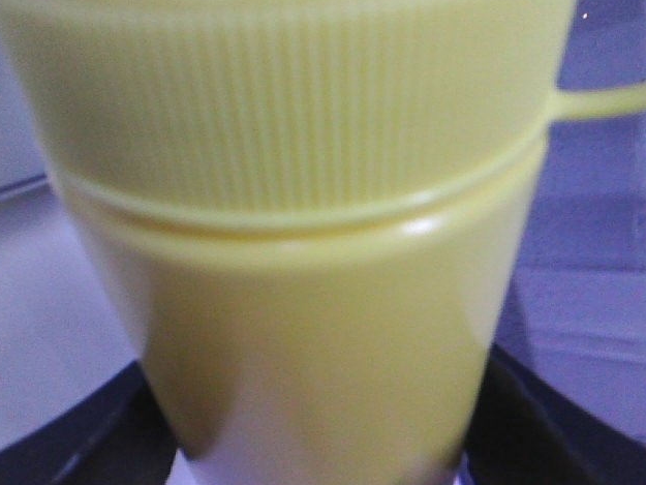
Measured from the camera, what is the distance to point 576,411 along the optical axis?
80 mm

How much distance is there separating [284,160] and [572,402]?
0.206 feet

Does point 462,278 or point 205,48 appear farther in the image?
point 462,278

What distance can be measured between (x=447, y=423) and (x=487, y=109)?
2.11 inches

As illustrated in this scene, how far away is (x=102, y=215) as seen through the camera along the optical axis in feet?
0.20

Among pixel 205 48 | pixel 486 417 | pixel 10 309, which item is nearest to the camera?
pixel 205 48

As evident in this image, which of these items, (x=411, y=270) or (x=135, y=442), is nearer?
(x=411, y=270)

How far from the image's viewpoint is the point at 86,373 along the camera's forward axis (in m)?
0.22

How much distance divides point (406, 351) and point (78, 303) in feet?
0.61

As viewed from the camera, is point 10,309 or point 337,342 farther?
point 10,309

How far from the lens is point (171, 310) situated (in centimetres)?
6.4

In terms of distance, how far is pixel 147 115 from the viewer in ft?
0.17

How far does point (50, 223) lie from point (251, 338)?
0.18m

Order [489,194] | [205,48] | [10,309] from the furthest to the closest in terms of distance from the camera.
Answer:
[10,309]
[489,194]
[205,48]

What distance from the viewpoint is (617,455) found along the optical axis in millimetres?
71

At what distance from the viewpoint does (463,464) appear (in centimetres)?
11.4

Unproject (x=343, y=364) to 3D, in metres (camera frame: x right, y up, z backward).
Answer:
(0.003, -0.016, -0.065)

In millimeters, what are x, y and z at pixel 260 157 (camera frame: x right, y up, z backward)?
(-6, 9, -52)

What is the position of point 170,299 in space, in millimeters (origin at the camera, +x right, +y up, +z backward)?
(-19, -7, -62)

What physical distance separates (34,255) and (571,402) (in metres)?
0.19

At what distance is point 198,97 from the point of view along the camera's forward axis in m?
0.05

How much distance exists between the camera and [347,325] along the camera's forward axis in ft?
0.20
